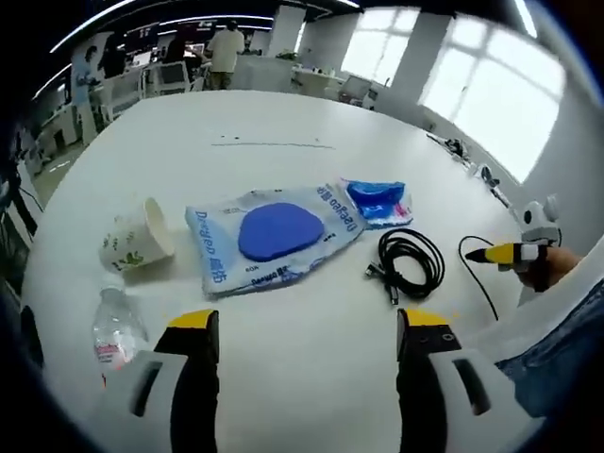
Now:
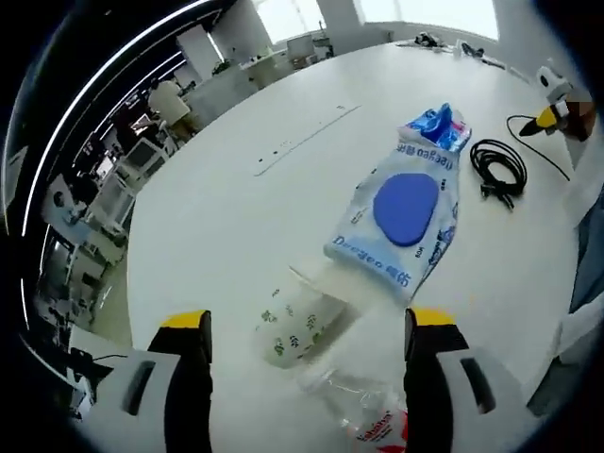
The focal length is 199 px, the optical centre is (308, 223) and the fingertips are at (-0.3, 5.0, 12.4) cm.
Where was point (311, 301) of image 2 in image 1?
[139, 223]
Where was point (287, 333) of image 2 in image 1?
[114, 234]
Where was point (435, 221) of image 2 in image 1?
[289, 257]
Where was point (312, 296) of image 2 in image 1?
[141, 221]
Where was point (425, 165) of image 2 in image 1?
[327, 214]
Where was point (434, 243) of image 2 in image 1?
[270, 272]
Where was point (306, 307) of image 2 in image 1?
[134, 224]
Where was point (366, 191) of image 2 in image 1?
[258, 199]
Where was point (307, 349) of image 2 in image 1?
[122, 263]
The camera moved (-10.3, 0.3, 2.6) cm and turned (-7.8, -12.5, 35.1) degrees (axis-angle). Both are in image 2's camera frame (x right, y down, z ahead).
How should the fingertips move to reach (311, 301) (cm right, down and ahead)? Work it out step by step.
In image 1: (139, 223)
Lens distortion: too large to triangulate
Depth by eye ≈ 13.8 cm
Right of the camera ≈ 0.2 cm
Down from the camera ≈ 5.7 cm
Offset = (right, down, depth) - fingertips = (0.2, 5.7, 13.8) - (-0.3, 5.0, 12.4) = (0.5, 0.7, 1.4) cm
Between the fingers? maybe
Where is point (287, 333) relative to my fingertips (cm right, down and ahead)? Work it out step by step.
In image 1: (114, 234)
Lens distortion: too large to triangulate
Depth by eye ≈ 13.7 cm
Right of the camera ≈ -1.7 cm
Down from the camera ≈ 8.5 cm
Offset = (right, down, depth) - fingertips = (-1.7, 8.5, 13.7) - (-0.3, 5.0, 12.4) = (-1.4, 3.5, 1.3) cm
Between the fingers? no
